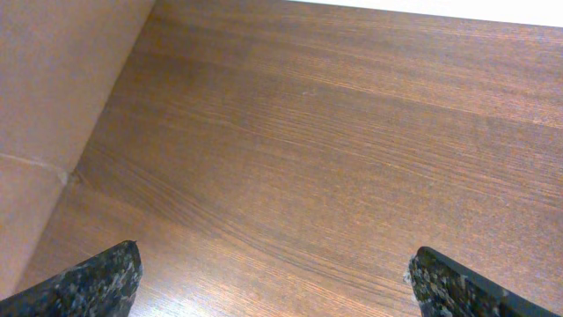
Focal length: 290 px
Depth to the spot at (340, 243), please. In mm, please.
379mm
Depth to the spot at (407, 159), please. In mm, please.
388mm
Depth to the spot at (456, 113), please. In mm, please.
389mm
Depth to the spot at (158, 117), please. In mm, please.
509mm
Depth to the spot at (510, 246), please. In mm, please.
333mm
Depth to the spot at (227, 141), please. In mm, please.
463mm
